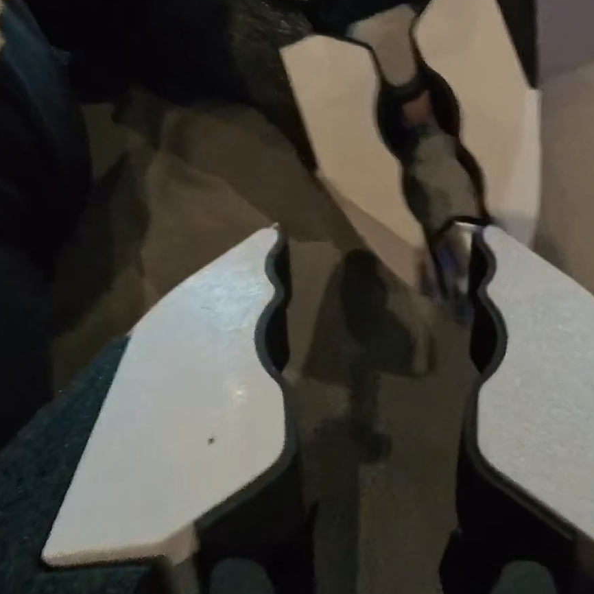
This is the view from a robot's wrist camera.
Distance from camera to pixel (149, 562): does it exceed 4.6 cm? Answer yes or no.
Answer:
yes
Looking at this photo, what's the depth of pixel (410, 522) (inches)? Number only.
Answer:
6.6
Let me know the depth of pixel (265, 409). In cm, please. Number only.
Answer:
8.0
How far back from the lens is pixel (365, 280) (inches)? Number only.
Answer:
8.6
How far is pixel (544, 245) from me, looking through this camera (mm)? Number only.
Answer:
207
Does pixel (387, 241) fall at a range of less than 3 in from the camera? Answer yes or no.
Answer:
no
